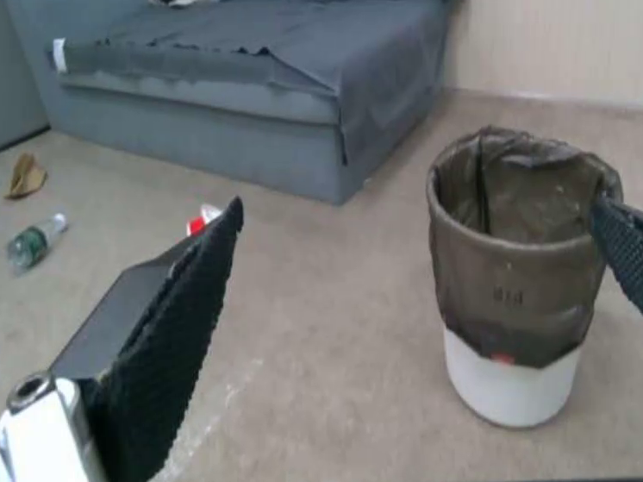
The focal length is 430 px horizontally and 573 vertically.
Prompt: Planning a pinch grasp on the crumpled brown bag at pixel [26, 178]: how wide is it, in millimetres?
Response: 93 mm.

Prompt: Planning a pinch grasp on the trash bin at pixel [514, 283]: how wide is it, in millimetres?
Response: 212 mm.

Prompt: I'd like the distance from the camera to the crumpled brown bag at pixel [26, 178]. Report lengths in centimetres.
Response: 130 cm.

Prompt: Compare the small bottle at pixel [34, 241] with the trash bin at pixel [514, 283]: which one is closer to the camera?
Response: The trash bin.

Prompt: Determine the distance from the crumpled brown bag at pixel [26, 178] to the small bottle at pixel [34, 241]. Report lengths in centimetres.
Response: 44 cm.

